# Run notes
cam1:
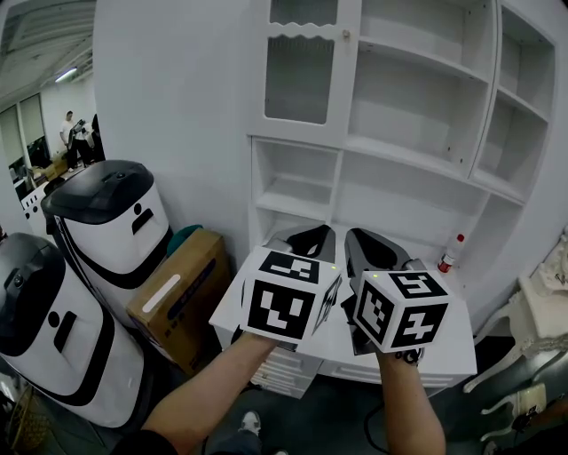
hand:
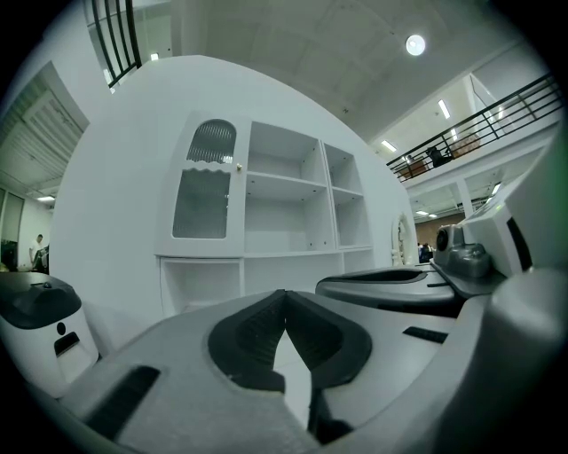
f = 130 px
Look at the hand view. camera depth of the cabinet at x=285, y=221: 77.6 cm
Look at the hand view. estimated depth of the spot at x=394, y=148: 391.6 cm
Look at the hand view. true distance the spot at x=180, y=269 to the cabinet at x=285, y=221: 57.9 cm
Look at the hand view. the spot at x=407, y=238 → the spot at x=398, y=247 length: 45.4 cm
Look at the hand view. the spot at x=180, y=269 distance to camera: 45.5 cm
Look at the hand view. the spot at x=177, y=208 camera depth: 38.0 cm
